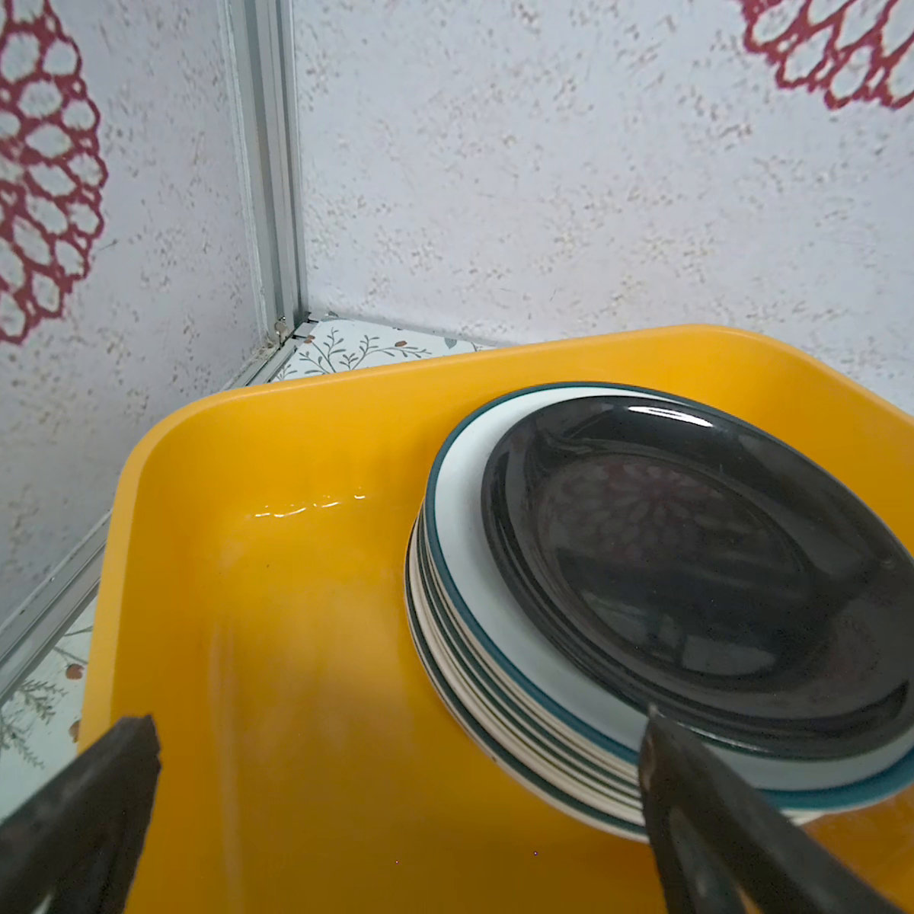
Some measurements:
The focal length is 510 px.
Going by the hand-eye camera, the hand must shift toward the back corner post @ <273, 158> up.
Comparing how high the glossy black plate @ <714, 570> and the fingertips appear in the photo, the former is higher.
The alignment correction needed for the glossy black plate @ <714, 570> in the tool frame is 0.12 m to the right and 0.04 m down.
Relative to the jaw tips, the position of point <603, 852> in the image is lower.
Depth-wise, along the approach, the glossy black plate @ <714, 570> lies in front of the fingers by 0.09 m.
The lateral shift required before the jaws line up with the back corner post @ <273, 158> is 0.09 m to the left.
